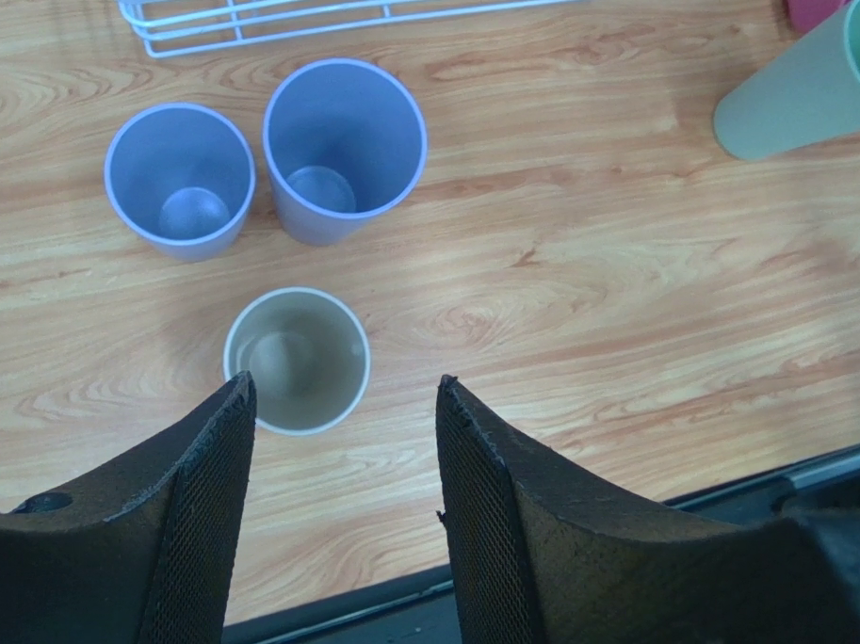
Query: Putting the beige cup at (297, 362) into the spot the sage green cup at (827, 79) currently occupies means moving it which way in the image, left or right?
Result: right
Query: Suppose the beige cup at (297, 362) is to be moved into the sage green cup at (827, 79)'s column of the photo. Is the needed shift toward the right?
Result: yes
